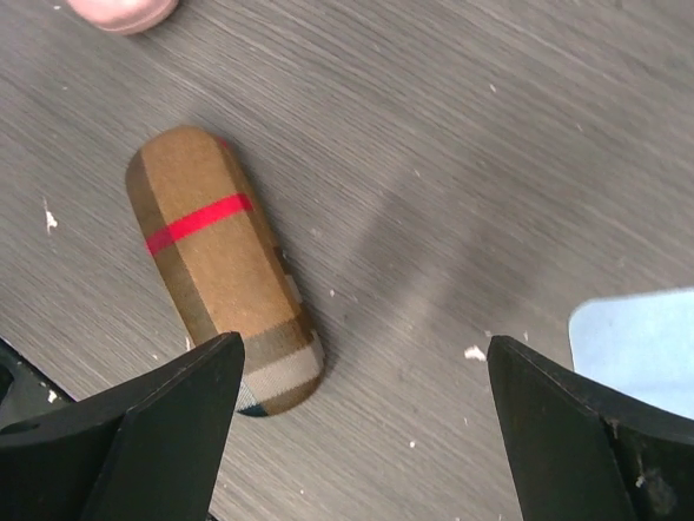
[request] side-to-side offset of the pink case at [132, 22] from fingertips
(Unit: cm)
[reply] Looks like 12.3cm to the left.
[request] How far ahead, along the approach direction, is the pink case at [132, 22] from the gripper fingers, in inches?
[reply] 7.0in from the fingertips.
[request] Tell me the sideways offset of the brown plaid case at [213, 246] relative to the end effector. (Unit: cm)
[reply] Should be 7.6cm to the left.
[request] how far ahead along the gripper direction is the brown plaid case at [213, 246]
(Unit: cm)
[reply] 8.0cm.
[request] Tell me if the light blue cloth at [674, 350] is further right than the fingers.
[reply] Yes
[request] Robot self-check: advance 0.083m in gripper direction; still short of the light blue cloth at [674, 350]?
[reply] No
